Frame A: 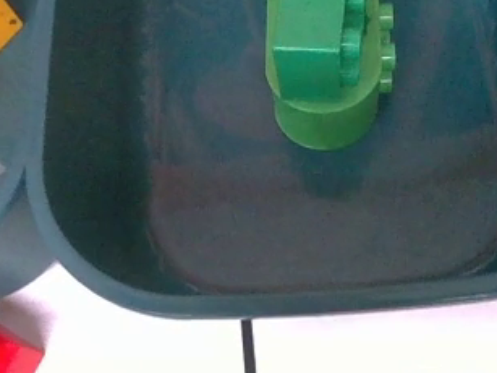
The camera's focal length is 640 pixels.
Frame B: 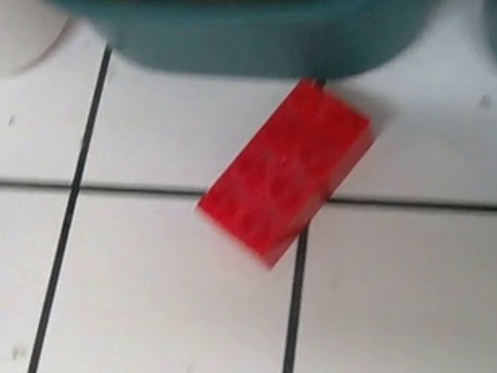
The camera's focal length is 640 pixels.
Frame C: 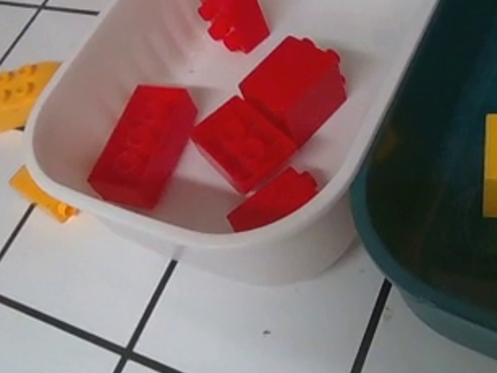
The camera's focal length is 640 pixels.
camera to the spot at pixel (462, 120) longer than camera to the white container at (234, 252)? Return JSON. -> {"value": true}
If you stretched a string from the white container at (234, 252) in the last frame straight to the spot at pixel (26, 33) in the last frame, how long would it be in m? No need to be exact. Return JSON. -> {"value_m": 0.29}
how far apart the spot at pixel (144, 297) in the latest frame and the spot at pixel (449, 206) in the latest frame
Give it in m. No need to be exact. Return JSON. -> {"value_m": 0.15}
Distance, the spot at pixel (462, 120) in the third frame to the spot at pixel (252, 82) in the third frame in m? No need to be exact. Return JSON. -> {"value_m": 0.10}
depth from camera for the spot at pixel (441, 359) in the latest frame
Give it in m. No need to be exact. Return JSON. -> {"value_m": 0.25}
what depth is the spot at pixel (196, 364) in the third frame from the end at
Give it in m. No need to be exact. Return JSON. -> {"value_m": 0.22}
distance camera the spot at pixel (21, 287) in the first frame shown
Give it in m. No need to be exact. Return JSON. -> {"value_m": 0.24}
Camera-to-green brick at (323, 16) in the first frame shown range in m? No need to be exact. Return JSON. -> {"value_m": 0.18}
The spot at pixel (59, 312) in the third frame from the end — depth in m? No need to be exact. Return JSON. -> {"value_m": 0.24}
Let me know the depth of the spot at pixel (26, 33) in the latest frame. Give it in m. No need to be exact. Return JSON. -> {"value_m": 0.45}
